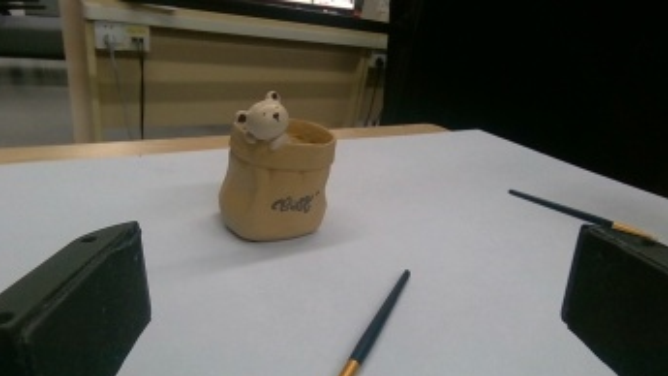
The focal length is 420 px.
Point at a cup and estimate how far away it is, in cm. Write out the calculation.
Location: (277, 179)
Edges: (265, 241), (288, 118)
Apparent size = √((288 − 265)² + (241 − 118)²) = 125 px
True size ≈ 9.1 cm
Distance = focal length × true size ÷ apparent size = 420 × 9.1 ÷ 125 = 30.6 cm
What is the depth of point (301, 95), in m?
1.891
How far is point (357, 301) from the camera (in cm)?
27.1
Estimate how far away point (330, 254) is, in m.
0.315
